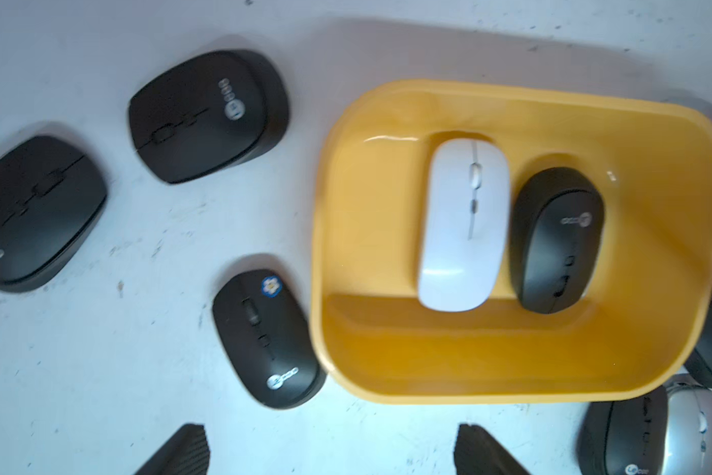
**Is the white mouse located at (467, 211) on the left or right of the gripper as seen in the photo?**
Right.

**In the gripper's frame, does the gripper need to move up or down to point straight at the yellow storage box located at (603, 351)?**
Down.

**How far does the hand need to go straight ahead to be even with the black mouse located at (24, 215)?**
Approximately 11.8 cm.

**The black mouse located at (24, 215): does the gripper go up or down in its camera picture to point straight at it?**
Up.

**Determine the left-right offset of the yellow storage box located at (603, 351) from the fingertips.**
Right by 19.5 cm.

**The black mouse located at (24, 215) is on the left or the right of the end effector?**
Left.

